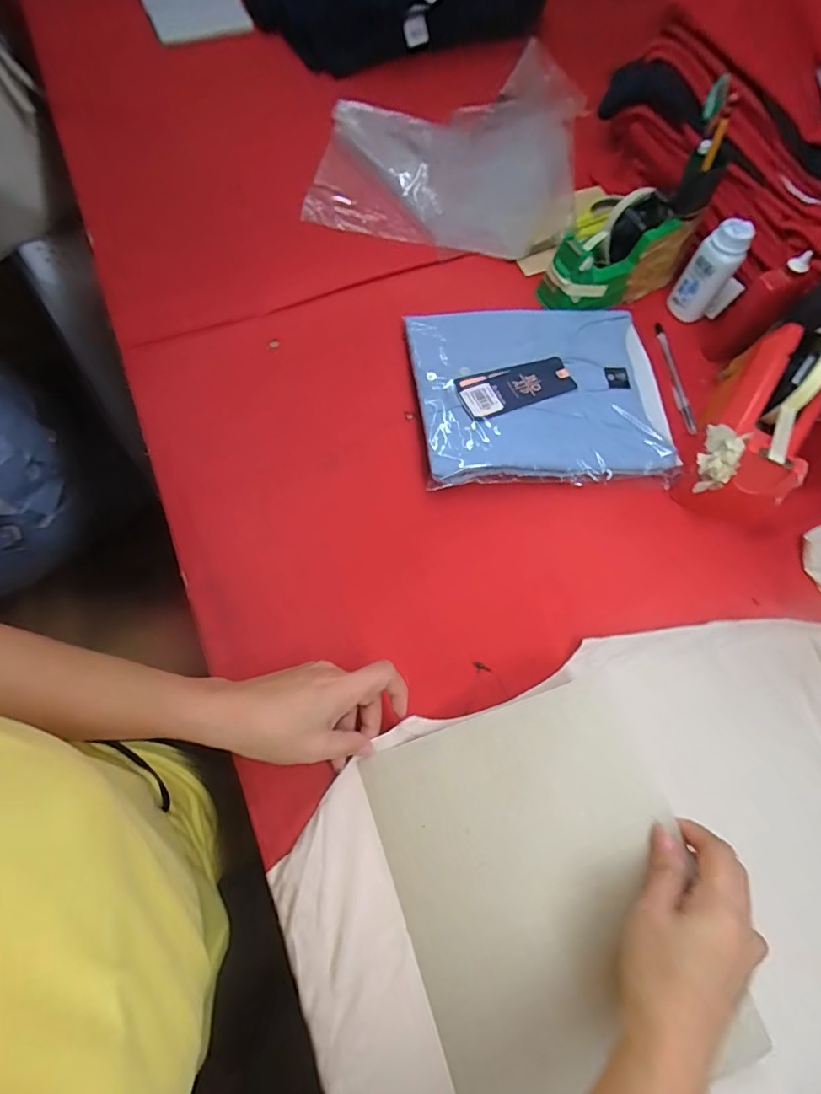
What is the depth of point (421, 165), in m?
0.638
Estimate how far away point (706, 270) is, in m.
0.525
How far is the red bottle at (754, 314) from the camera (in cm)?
51.7
